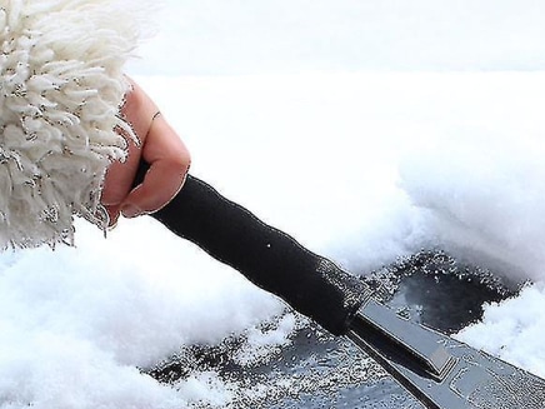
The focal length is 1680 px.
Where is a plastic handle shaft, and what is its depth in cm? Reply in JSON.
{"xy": [265, 255], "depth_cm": 72.5}
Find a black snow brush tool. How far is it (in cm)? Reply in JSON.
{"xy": [415, 355], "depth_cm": 75.7}
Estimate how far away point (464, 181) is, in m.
0.927
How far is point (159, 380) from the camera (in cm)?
83.5
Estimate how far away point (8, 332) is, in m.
0.847
